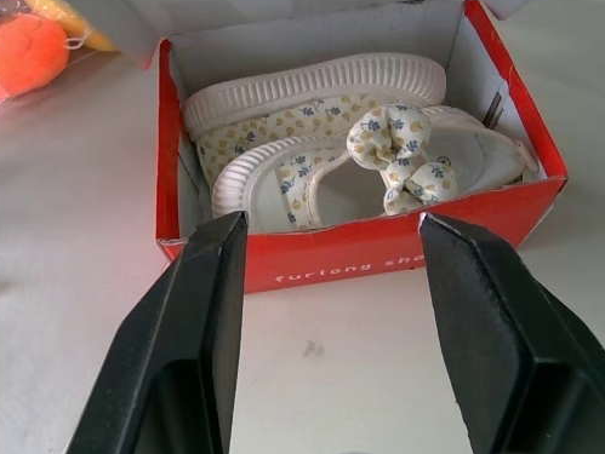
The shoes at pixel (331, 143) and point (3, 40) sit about 24.6cm from each other.
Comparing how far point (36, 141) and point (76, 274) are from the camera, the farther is point (36, 141).
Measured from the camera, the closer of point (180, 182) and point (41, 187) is point (180, 182).
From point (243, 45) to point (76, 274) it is 16.7cm.
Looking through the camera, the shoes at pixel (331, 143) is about 24.8cm away.
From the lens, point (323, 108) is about 26.9cm away.
